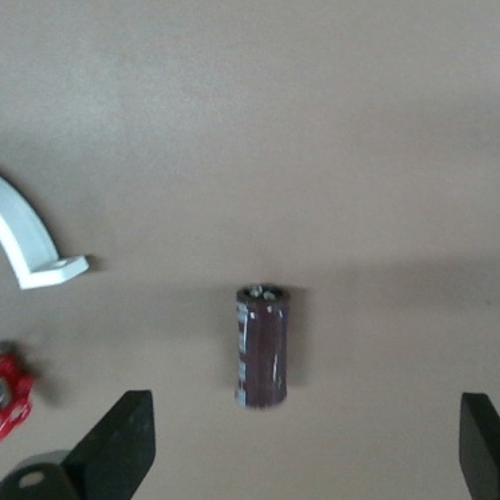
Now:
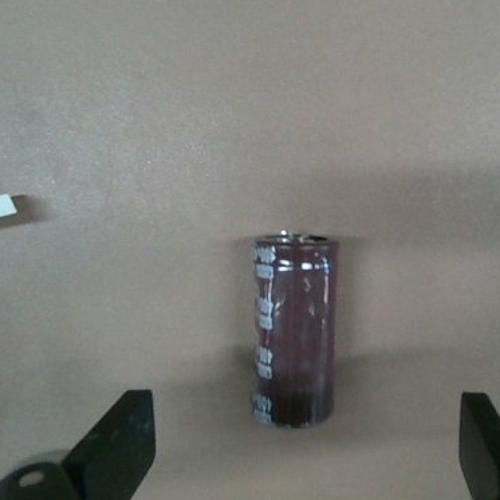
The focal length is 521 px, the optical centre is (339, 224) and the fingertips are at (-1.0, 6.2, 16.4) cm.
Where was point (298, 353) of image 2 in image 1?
[261, 366]
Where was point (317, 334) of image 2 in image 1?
[273, 355]
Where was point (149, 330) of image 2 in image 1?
[173, 339]
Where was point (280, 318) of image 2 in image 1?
[250, 346]
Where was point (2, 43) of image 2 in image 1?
[76, 155]
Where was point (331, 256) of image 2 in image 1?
[283, 309]
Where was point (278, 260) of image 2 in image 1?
[249, 312]
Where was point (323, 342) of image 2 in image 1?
[278, 358]
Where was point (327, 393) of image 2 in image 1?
[282, 387]
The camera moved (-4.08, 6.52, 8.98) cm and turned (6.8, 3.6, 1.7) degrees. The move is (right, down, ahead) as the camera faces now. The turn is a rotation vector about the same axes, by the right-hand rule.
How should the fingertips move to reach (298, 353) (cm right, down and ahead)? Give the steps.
Match in image 1: (261, 366)
Lens distortion: small
Without the rotation = (261, 366) rotated by (-6.8, -3.6, -1.7) degrees = (229, 440)
Parallax in y = 440 - 353 = 87 px
Pixels from centre = 440 - 224 = 216 px
Depth = (focal length · move down - pixels from centre · move ahead) / parallax = (521 · 6.52 - 216 · 8.98) / 87 = (3396.92 - 1939.68) / 87 = 1457.24 / 87 = 16.7 cm
Right of the camera = (x - centre x) · depth / focal length = (298 - 339) · 16.7 / 521 = -1.3 cm
Down from the camera = (y - centre y) · depth / focal length = (353 - 224) · 16.7 / 521 = 4.1 cm
From the fingertips = (right, down, depth) - fingertips = (-1.3, 4.1, 16.7) - (-1.0, 6.2, 16.4) = (-0.3, -2.1, 0.3) cm
Between the fingers? no
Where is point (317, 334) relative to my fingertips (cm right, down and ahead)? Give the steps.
Match in image 1: (273, 355)
Lens distortion: small
Without the rotation = (273, 355) rotated by (-6.8, -3.6, -1.7) degrees = (241, 427)
Parallax in y = 427 - 334 = 93 px
Pixels from centre = 427 - 224 = 203 px
Depth = (focal length · move down - pixels from centre · move ahead) / parallax = (521 · 6.52 - 203 · 8.98) / 93 = (3396.92 - 1822.94) / 93 = 1573.98 / 93 = 16.9 cm
Right of the camera = (x - centre x) · depth / focal length = (317 - 339) · 16.9 / 521 = -0.7 cm
Down from the camera = (y - centre y) · depth / focal length = (334 - 224) · 16.9 / 521 = 3.6 cm
From the fingertips = (right, down, depth) - fingertips = (-0.7, 3.6, 16.9) - (-1.0, 6.2, 16.4) = (0.3, -2.6, 0.5) cm
Between the fingers? no
